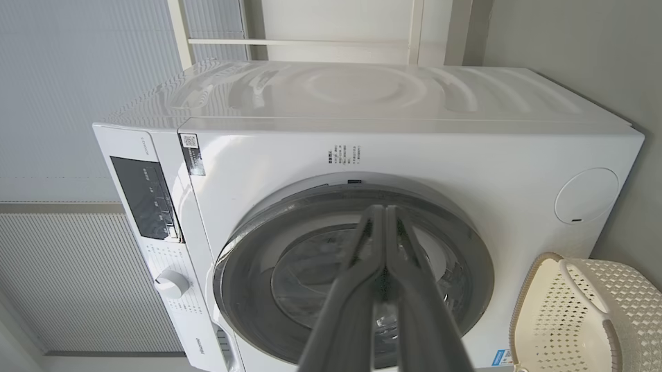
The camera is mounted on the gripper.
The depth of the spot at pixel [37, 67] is 49.1in.
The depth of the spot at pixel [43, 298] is 75.7in.
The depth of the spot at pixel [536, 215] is 19.9in.
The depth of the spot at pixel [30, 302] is 76.8in.
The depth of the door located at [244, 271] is 21.6in.
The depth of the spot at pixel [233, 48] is 45.2in.
